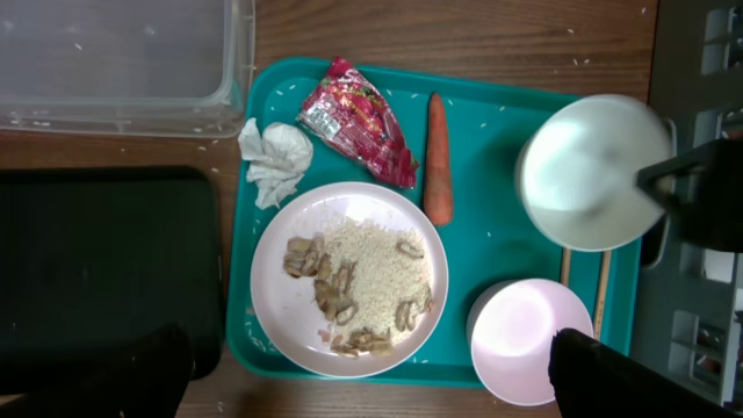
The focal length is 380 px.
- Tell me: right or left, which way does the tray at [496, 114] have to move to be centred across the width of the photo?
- Left
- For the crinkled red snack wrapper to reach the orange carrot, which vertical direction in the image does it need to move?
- Down
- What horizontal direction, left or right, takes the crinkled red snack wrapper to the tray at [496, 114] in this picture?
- Right
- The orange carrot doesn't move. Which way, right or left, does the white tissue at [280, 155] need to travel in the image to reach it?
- Right
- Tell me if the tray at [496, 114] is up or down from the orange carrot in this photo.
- Up
